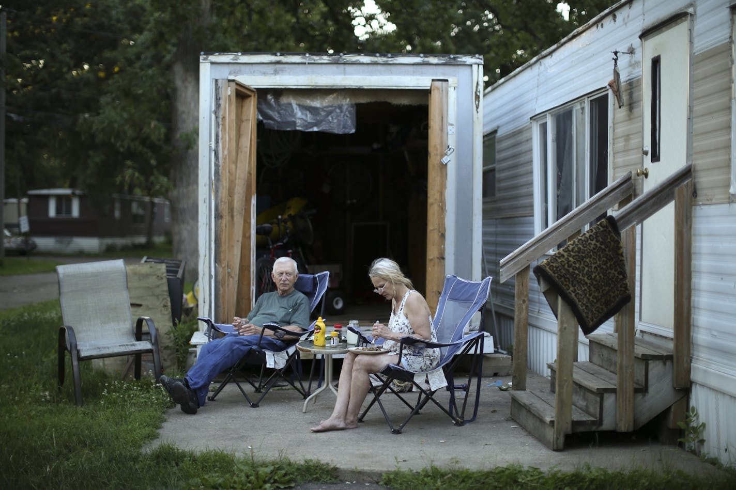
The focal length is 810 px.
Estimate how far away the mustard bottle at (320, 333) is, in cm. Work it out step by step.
Opposite edges: (319, 316), (319, 346)
Physical span ≈ 22.0 cm
Span in the image = 346 - 316 = 30 px
Depth = focal length · physical span / span in the image = 810 · 22.0 / 30 = 594.0 cm
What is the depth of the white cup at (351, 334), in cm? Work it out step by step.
Opposite edges: (353, 319), (351, 345)
Physical span ≈ 19.1 cm
Span in the image = √((353 - 351)² + (345 - 319)²) = 26 px
Depth = focal length · physical span / span in the image = 810 · 19.1 / 26 = 595.0 cm
